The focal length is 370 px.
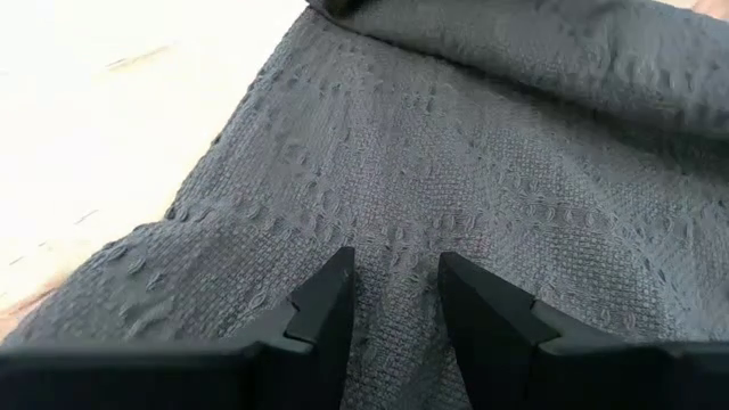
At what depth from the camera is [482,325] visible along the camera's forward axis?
3.03 inches

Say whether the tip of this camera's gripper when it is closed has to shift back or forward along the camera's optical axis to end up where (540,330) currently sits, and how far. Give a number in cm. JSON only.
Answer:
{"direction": "back", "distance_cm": 4.8}

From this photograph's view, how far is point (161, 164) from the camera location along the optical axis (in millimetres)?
122

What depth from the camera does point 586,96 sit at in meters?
0.144

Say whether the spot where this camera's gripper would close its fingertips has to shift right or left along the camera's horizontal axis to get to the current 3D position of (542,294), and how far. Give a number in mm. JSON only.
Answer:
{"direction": "right", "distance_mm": 45}

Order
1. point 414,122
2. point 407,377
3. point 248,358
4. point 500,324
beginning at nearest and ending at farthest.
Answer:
1. point 248,358
2. point 500,324
3. point 407,377
4. point 414,122

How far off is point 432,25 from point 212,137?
103 millimetres

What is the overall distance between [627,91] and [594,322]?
0.089m

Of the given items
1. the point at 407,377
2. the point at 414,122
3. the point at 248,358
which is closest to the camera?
the point at 248,358

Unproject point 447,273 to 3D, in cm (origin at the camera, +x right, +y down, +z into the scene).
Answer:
(2.1, 1.7, 9.8)

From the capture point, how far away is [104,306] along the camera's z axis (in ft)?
0.332

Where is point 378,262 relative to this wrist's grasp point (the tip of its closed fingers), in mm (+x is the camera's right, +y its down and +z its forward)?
(-7, -2, 6)

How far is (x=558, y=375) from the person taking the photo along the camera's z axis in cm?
5.3

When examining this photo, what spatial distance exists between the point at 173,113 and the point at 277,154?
0.041 m

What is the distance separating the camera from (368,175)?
13.3 centimetres

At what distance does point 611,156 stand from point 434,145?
72 millimetres

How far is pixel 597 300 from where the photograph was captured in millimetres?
115

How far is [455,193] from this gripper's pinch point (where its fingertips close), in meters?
0.039

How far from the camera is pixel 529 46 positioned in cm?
14.8

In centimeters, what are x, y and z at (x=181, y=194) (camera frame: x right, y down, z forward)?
(-6.1, -0.5, 11.9)

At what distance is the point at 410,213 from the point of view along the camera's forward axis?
126mm

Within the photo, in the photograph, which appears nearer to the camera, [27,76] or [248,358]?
[248,358]

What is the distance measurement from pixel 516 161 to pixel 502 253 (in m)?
0.039

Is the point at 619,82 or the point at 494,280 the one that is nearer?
the point at 494,280

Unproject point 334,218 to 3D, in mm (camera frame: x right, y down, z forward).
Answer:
(-11, 3, 123)

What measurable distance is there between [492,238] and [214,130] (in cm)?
10.6

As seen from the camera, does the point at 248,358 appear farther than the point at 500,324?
No
